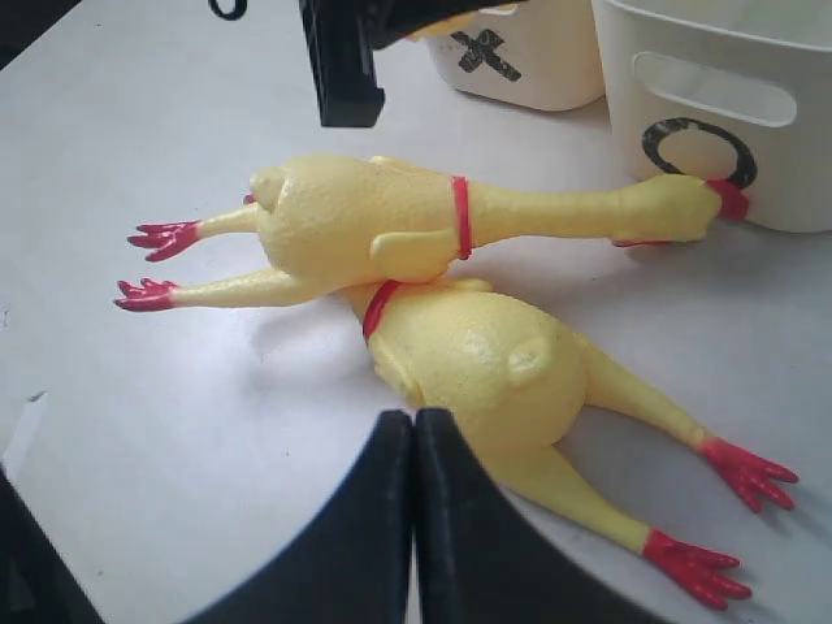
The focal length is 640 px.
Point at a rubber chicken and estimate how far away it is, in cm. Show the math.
Position in the image: (460, 347)
Opposite edges: (516, 491), (603, 353)
Size in the image = √((603 − 516)² + (491 − 353)²) = 163 px
True size ≈ 8.6 cm
Depth = focal length × true size / size in the image = 640 × 8.6 / 163 = 33.8 cm
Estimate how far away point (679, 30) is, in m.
0.290
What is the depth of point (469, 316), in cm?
32.7
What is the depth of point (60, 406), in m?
0.477
